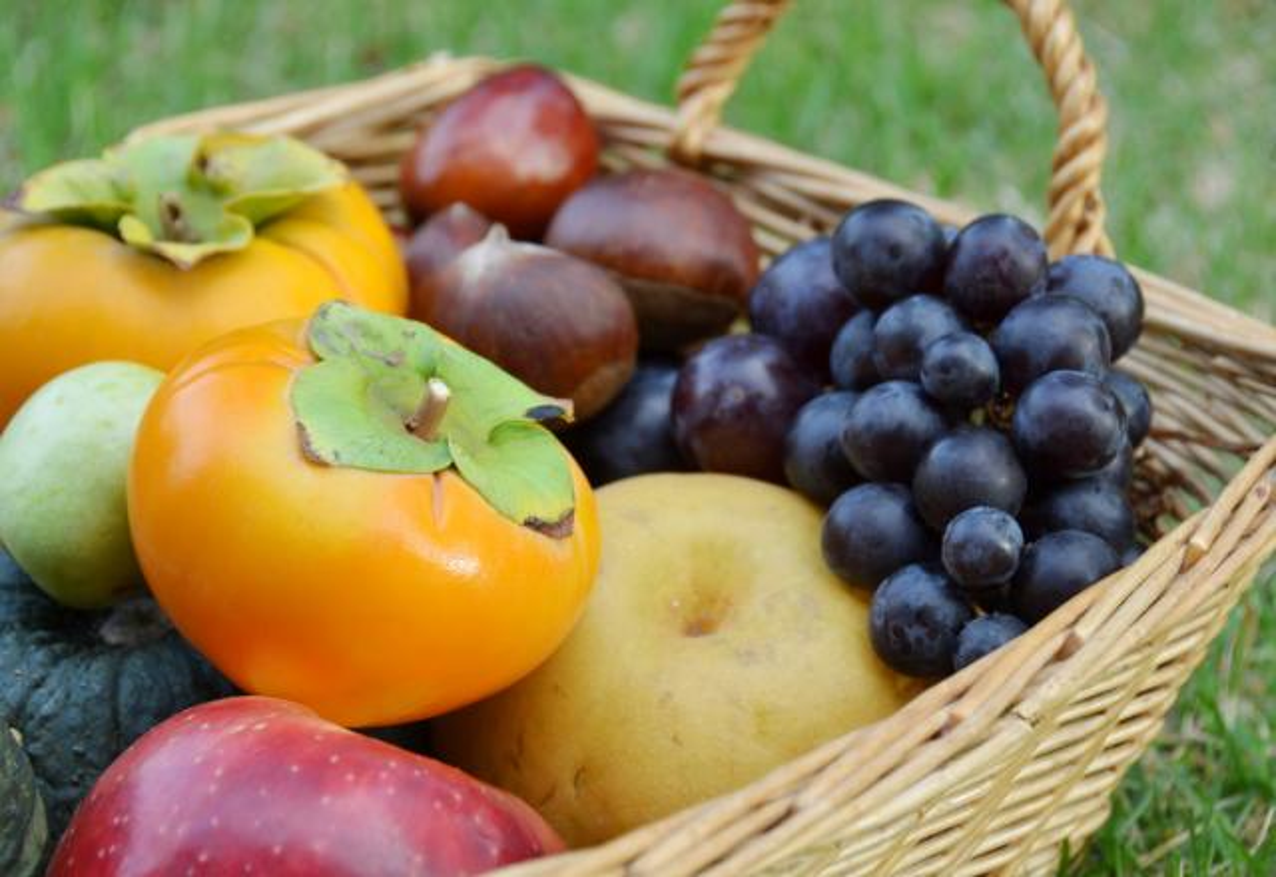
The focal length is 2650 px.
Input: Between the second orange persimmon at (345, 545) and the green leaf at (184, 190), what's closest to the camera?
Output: The second orange persimmon.
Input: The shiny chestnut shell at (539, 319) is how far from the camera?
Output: 53.2 centimeters.
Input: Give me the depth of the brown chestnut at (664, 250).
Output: 57.1 centimeters.
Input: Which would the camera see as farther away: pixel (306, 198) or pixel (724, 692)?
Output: Pixel (306, 198).
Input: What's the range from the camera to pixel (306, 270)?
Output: 52.4 centimeters.
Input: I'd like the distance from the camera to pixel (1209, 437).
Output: 55.0 centimeters.
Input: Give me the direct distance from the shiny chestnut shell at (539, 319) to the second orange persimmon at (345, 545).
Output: 10.7 centimeters.
